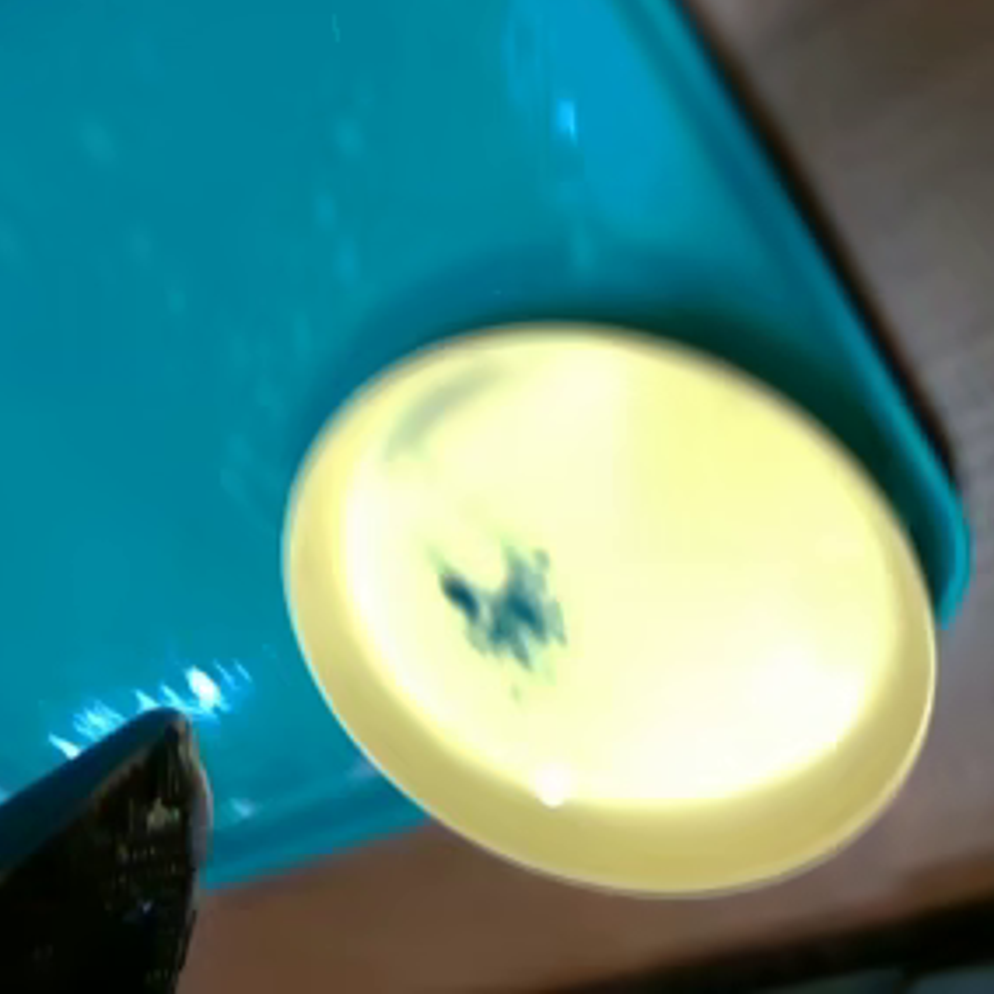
Prompt: Could you tell me whether the smudged plate at <607, 603> would fit into a gap 86 millimeters wide?
Response: No

Prompt: Need depth of the tray from the camera. Use millimeters.
Response: 294

Prompt: From where this photo was taken, how far away is the smudged plate at <607, 603>? Use millimeters.
Response: 336

